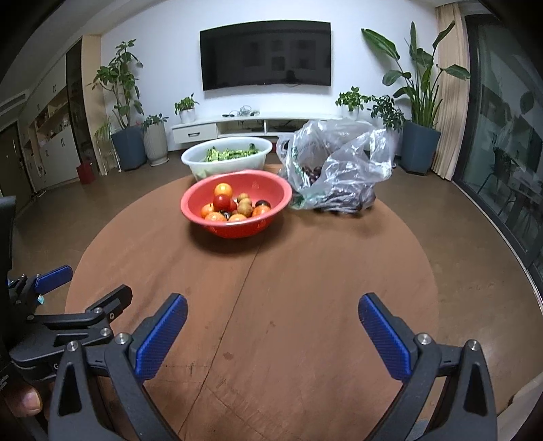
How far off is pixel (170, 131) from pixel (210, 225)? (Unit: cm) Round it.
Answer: 240 cm
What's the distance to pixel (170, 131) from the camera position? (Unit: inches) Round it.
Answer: 80 in
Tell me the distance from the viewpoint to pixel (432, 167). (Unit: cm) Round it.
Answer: 188 cm
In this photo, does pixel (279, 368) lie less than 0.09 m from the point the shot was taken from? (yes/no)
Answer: No
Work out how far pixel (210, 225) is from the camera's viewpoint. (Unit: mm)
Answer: 281 mm
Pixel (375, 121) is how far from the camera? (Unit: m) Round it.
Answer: 1.67 m
